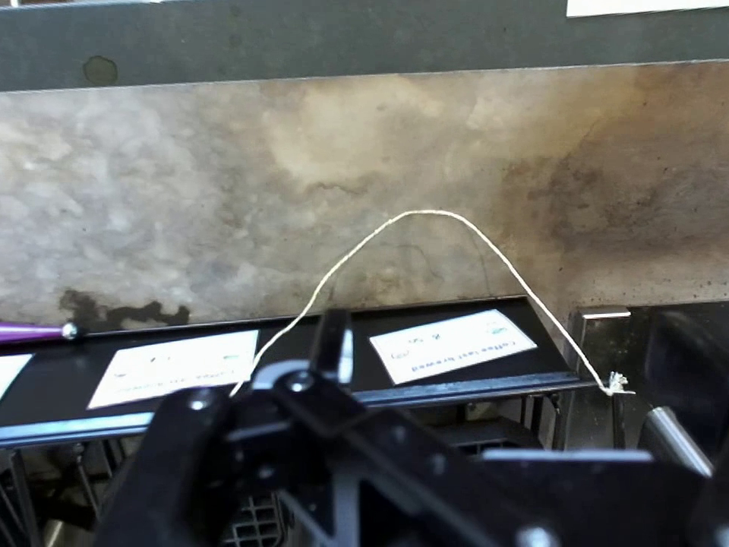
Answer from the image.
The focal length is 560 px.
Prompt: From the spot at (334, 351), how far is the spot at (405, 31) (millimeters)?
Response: 265 millimeters.

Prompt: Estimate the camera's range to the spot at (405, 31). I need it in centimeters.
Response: 32.8 centimeters.

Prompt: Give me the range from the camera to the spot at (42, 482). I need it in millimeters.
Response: 458 millimeters.

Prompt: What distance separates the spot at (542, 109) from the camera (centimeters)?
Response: 34.8 centimeters.

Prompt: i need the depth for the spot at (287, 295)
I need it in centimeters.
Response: 39.8 centimeters.

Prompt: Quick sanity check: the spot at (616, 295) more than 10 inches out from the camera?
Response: Yep.

